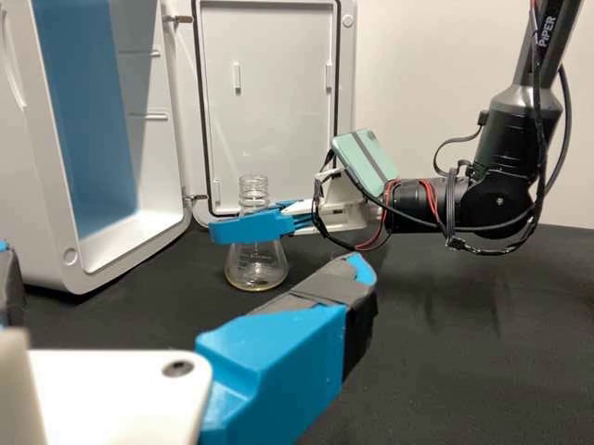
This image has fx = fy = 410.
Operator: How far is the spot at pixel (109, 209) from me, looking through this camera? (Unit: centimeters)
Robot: 64.7 cm
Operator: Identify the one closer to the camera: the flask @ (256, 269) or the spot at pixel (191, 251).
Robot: the flask @ (256, 269)
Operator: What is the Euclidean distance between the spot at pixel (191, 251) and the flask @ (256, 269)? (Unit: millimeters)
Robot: 159 mm
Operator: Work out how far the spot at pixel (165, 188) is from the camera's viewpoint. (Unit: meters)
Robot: 0.652 m
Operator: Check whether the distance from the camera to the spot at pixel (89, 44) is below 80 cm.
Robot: yes
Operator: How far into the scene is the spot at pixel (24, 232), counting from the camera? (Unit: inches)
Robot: 17.2 in
